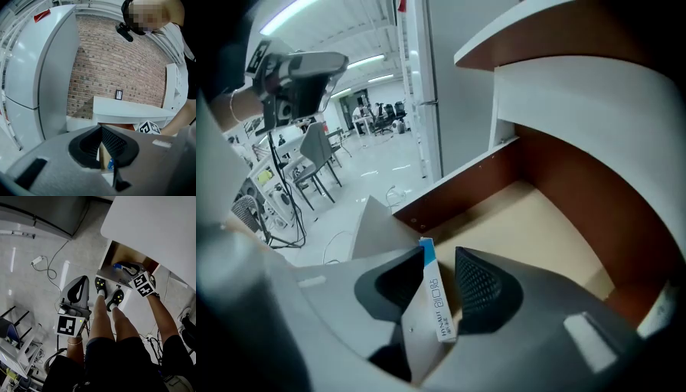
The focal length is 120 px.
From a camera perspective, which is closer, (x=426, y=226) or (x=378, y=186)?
(x=426, y=226)

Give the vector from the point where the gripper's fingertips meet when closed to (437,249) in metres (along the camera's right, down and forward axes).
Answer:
(0.000, 0.070, 0.120)

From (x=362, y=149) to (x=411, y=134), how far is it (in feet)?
4.46

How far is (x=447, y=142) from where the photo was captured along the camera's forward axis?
0.54 metres

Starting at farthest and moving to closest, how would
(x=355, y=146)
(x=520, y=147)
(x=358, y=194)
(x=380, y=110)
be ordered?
1. (x=380, y=110)
2. (x=355, y=146)
3. (x=358, y=194)
4. (x=520, y=147)

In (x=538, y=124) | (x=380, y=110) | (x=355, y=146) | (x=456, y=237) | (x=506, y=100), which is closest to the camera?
(x=538, y=124)

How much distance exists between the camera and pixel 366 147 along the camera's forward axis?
2587mm

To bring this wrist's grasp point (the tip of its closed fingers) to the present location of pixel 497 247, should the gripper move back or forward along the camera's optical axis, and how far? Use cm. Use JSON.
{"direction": "forward", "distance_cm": 5.8}

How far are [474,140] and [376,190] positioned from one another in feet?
3.87

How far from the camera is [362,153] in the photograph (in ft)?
7.72

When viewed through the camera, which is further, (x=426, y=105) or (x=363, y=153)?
(x=363, y=153)

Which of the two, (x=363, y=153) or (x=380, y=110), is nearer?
(x=363, y=153)

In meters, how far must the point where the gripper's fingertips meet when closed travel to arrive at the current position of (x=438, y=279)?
0.06

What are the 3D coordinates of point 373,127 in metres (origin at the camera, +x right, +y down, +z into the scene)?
(-2.570, -2.468, 3.748)

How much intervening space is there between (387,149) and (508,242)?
2590 millimetres

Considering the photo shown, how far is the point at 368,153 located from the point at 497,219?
2.89m

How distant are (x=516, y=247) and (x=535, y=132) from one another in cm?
16.7

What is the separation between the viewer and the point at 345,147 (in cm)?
300.1

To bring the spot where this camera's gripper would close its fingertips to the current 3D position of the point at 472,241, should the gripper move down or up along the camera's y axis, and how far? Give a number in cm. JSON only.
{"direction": "down", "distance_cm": 3.7}

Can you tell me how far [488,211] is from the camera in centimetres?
20.8

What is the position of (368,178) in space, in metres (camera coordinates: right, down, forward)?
(-1.021, -0.192, 1.474)

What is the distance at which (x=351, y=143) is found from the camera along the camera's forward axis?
327.0cm

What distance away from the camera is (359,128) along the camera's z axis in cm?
393.9

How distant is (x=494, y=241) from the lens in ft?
0.57

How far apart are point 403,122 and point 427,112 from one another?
12.055 feet

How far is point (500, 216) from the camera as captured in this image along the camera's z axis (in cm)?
18.9

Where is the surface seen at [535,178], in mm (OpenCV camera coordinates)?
(166, -22, 168)
